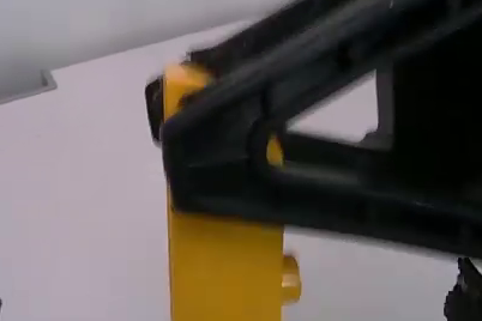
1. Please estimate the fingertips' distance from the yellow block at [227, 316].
0.7 centimetres
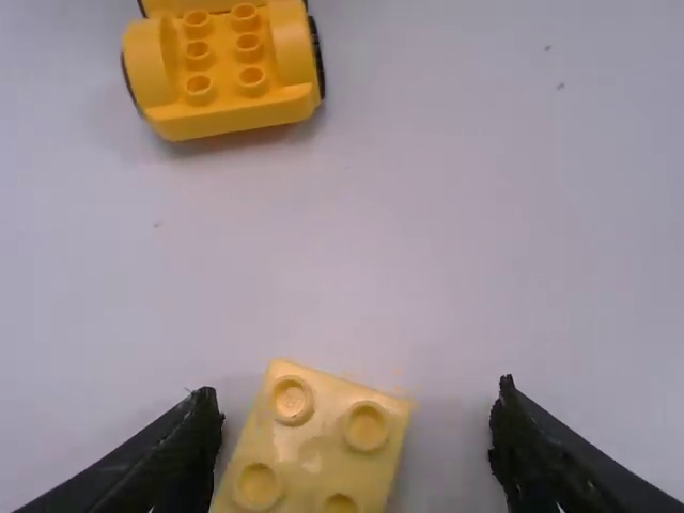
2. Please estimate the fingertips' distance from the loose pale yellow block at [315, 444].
1.4 centimetres
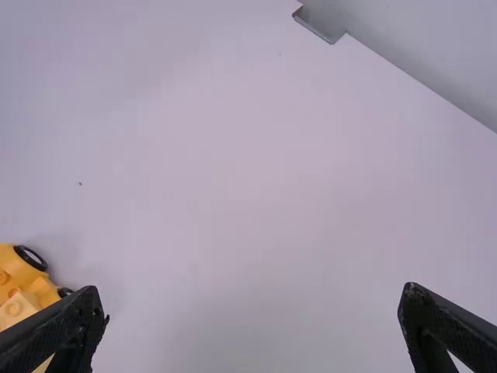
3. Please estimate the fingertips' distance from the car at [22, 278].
20.4 centimetres
